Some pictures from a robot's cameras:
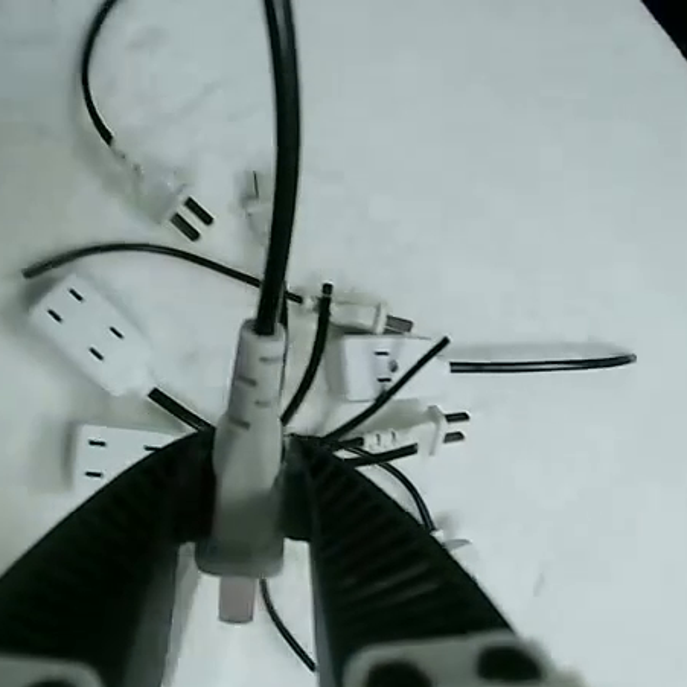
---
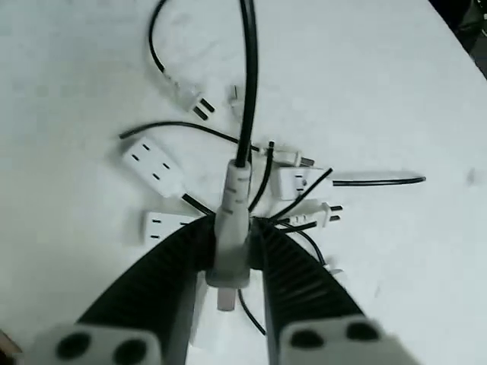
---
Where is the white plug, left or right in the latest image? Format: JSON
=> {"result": "left"}
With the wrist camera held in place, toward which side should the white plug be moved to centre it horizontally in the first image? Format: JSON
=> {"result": "right"}
